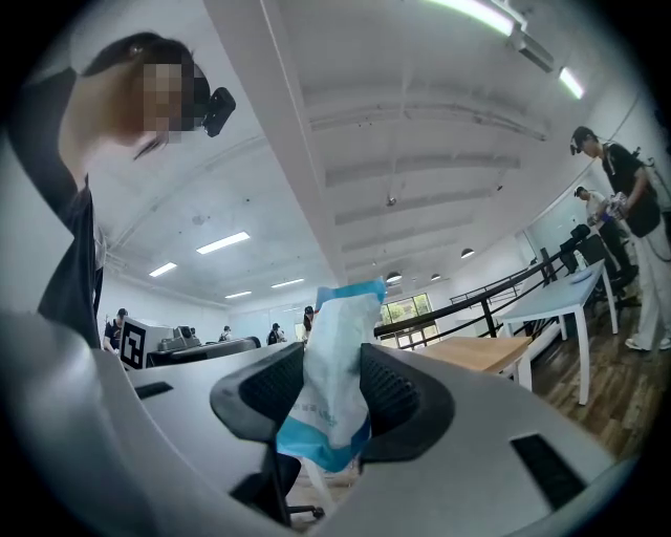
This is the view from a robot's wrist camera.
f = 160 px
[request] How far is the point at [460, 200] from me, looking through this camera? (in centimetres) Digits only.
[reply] 403.6
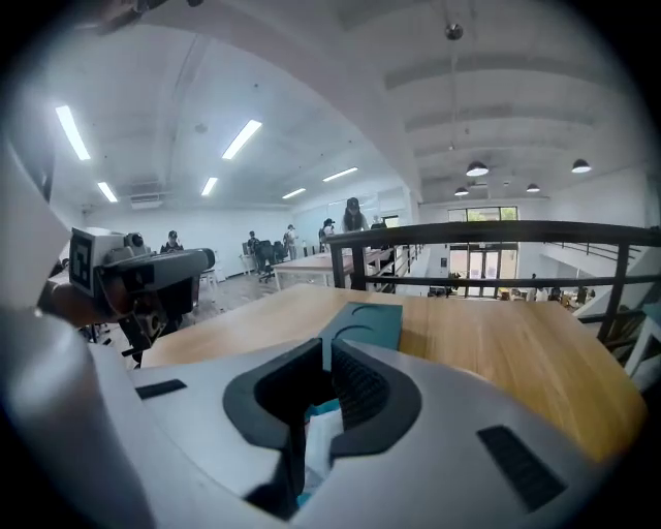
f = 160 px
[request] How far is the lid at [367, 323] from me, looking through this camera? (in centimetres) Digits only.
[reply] 33.1
